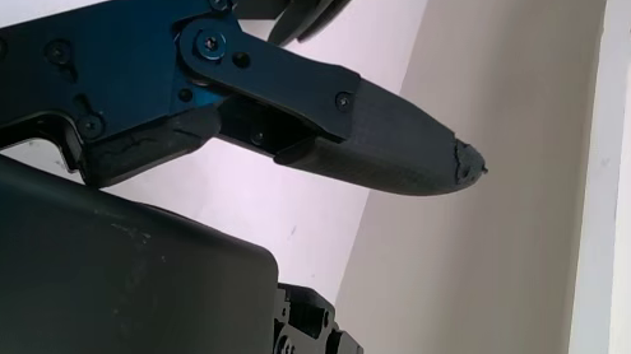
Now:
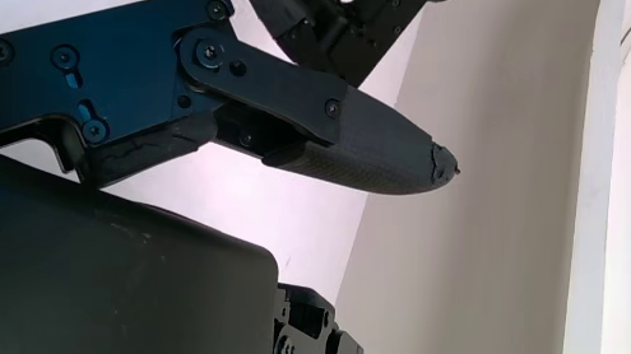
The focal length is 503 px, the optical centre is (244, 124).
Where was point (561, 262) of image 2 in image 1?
[567, 241]
